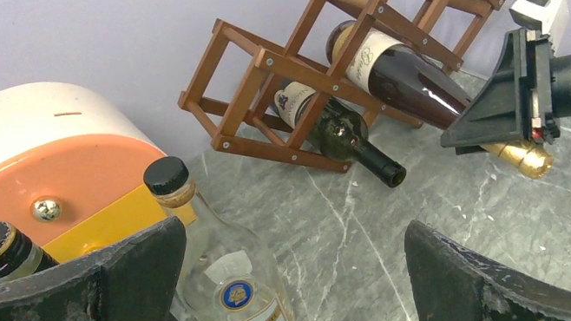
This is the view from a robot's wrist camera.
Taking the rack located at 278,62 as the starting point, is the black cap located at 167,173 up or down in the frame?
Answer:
down
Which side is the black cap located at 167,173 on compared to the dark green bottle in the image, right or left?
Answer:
left
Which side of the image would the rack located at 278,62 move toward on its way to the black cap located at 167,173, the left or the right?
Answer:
left
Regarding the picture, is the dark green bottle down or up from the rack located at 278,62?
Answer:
down
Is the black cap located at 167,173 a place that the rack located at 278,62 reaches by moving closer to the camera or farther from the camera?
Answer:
closer
